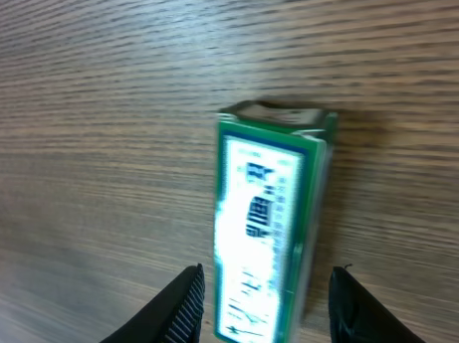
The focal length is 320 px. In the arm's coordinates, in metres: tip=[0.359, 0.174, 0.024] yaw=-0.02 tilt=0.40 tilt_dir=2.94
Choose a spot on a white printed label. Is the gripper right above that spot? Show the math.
White printed label: at (256, 210)
Spot straight below the gripper: (274, 265)
Error right in the image ≈ -0.006 m
Error up in the image ≈ 0.018 m
Image right, in the arm's axes = (cos(yaw), sin(yaw)) = (cos(-0.02), sin(-0.02)) = (1.000, -0.020)
Image up, in the arm's axes = (-sin(yaw), cos(yaw)) = (0.020, 1.000)
Move = error right × image right + error up × image up = -0.006 × (1.000, -0.020) + 0.018 × (0.020, 1.000) = (-0.006, 0.018) m
Goal = tip + move = (0.359, 0.174) + (-0.006, 0.018) = (0.353, 0.192) m
Length of the move = √((-0.006)² + 0.018²) = 0.019 m
Lined up (within 0.02 m)? 0.019 < 0.02, so yes
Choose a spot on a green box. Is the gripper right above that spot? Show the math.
Green box: at (274, 137)
Spot straight below the gripper: (274, 265)
Error right in the image ≈ -0.001 m
Error up in the image ≈ 0.041 m
Image right, in the arm's axes = (cos(yaw), sin(yaw)) = (cos(-0.02), sin(-0.02)) = (1.000, -0.020)
Image up, in the arm's axes = (-sin(yaw), cos(yaw)) = (0.020, 1.000)
Move = error right × image right + error up × image up = -0.001 × (1.000, -0.020) + 0.041 × (0.020, 1.000) = (0.000, 0.041) m
Goal = tip + move = (0.359, 0.174) + (0.000, 0.041) = (0.359, 0.215) m
Length of the move = √(0.000² + 0.041²) = 0.041 m
Lined up (within 0.02 m)? 0.041 ≥ 0.02, so no
